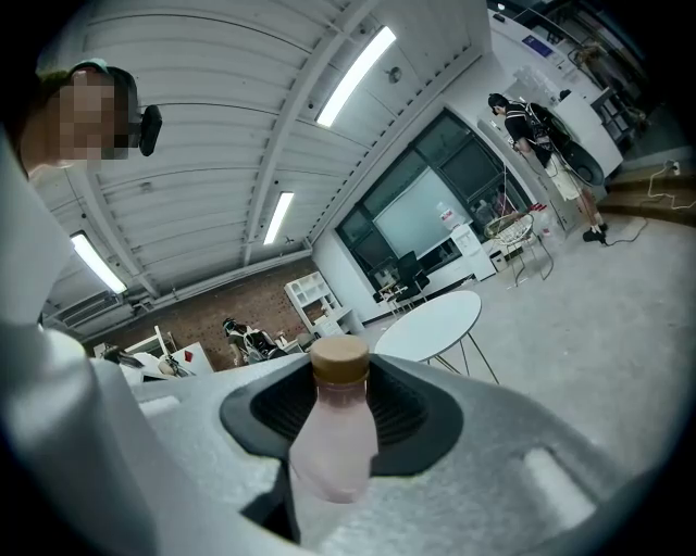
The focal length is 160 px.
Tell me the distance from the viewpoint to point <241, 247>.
298 cm
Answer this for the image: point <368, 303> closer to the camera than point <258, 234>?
no
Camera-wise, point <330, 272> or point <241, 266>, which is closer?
point <241, 266>
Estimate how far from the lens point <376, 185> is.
320 cm
